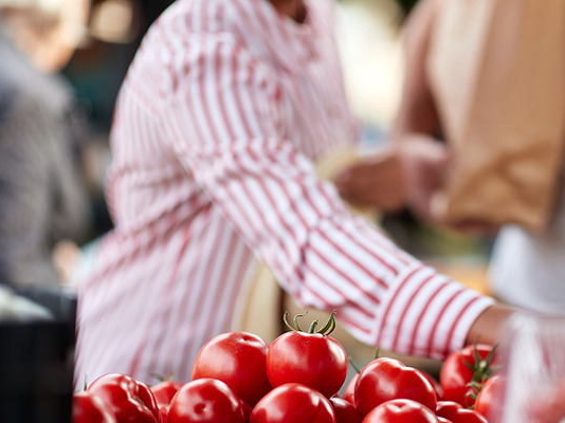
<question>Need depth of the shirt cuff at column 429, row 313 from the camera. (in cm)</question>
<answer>135 cm</answer>
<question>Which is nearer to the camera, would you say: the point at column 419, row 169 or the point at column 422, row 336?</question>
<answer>the point at column 422, row 336</answer>
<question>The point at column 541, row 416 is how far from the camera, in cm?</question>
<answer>90 cm</answer>
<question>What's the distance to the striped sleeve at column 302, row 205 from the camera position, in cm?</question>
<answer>144 cm</answer>
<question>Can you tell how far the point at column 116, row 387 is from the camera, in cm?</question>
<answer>104 cm</answer>
